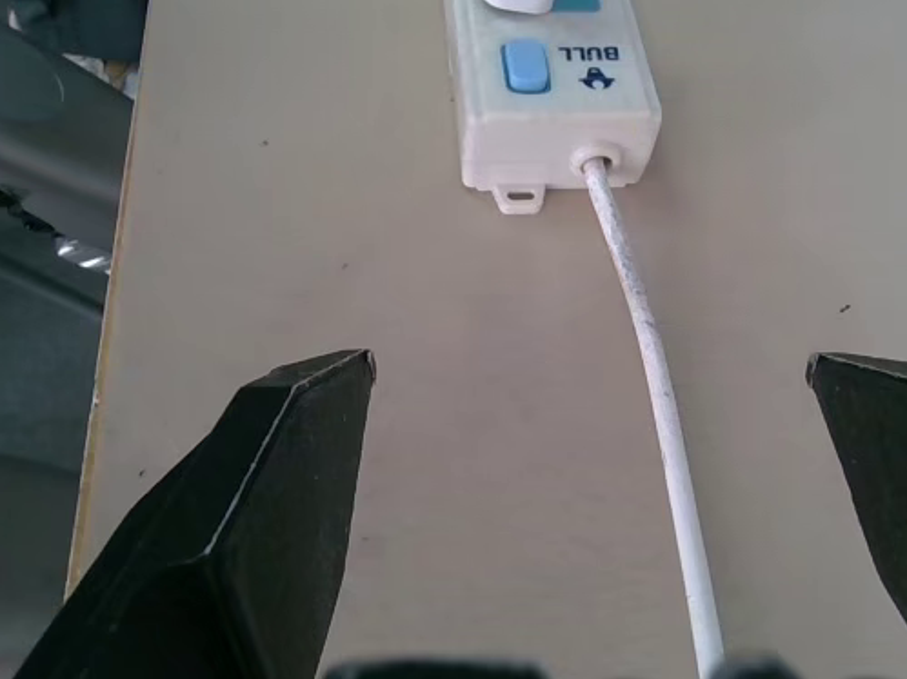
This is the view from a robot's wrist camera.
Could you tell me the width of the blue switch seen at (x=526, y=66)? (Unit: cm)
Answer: 1.3 centimetres
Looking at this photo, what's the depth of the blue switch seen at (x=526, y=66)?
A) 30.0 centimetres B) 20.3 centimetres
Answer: B)
